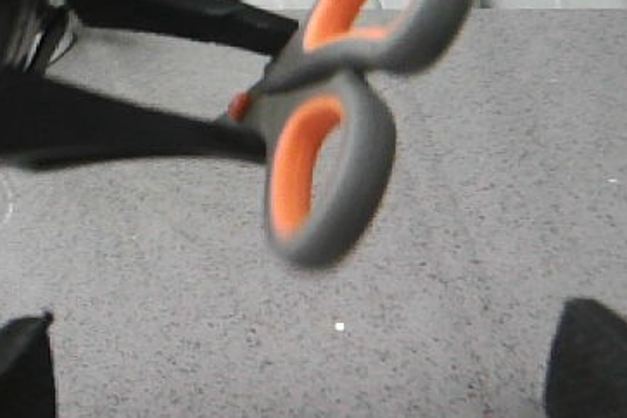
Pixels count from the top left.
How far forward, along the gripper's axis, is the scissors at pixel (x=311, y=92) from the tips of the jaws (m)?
0.096
